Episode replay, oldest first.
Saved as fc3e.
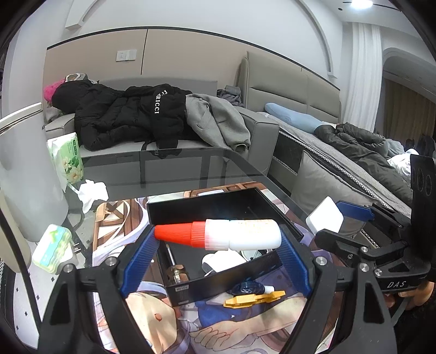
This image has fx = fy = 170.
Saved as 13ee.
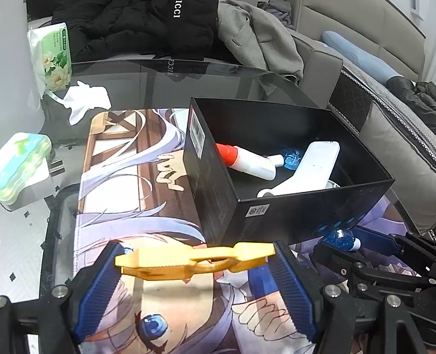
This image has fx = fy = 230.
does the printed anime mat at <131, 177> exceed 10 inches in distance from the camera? No
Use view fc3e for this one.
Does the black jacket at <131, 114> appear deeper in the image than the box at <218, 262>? Yes
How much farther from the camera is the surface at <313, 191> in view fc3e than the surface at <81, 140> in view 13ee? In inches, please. 17.9
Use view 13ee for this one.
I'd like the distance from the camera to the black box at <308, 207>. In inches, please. 5.9
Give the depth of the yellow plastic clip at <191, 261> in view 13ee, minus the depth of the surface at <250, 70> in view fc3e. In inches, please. -45.3
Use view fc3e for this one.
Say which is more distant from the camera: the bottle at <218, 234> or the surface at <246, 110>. surface at <246, 110>
